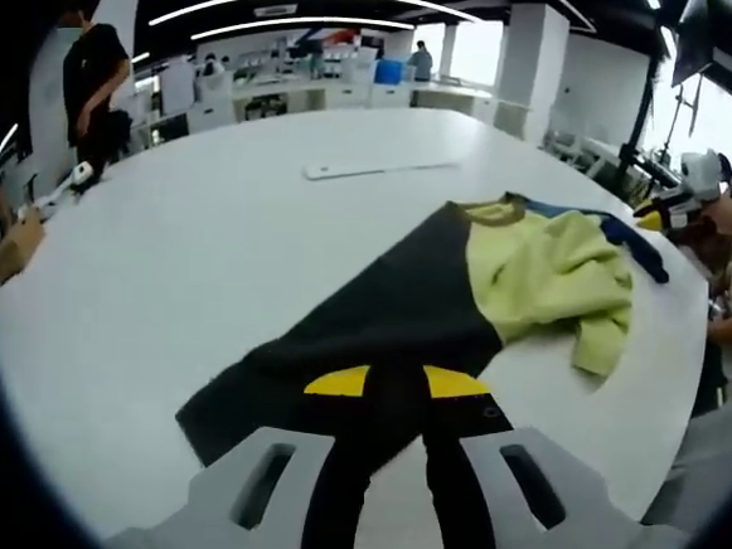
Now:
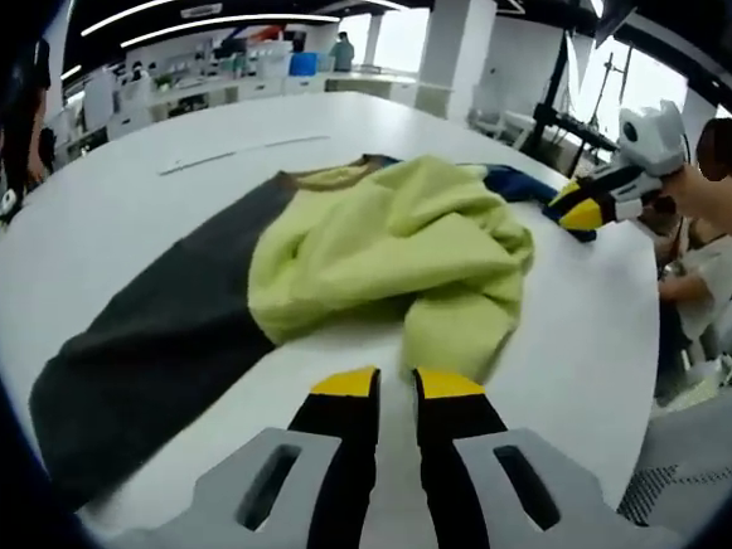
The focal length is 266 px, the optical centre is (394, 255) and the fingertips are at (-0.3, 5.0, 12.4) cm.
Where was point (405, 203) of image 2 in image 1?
[562, 249]
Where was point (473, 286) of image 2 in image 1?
[606, 313]
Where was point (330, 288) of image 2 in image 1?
[543, 310]
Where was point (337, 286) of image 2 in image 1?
[548, 309]
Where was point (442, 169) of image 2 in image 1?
[582, 224]
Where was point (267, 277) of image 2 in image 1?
[484, 298]
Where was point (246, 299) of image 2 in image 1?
[481, 315]
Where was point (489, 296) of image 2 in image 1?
[614, 320]
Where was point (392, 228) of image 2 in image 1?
[557, 267]
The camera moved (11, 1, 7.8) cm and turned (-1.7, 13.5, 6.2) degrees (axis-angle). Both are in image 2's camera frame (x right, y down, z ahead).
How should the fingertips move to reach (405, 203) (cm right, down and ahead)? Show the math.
Match in image 1: (562, 249)
Lens distortion: too large to triangulate
Depth by eye ≈ 20.3 cm
Right of the camera = (x − centre x) × depth ÷ focal length = (405 − 394) × 20.3 ÷ 266 = 0.8 cm
Down from the camera = (y − centre y) × depth ÷ focal length = (203 − 255) × 20.3 ÷ 266 = -4.0 cm
Offset = (right, down, depth) − fingertips = (0.8, -4.0, 20.3) − (-0.3, 5.0, 12.4) = (1.1, -9.0, 7.9) cm
Between the fingers? no
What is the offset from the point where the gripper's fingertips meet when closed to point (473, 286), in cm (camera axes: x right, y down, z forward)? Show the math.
Match in image 1: (606, 313)
Lens distortion: too large to triangulate
Depth by eye ≈ 15.5 cm
Right of the camera = (x − centre x) × depth ÷ focal length = (473 − 394) × 15.5 ÷ 266 = 4.6 cm
Down from the camera = (y − centre y) × depth ÷ focal length = (286 − 255) × 15.5 ÷ 266 = 1.8 cm
Offset = (right, down, depth) − fingertips = (4.6, 1.8, 15.5) − (-0.3, 5.0, 12.4) = (4.9, -3.2, 3.1) cm
Between the fingers? no
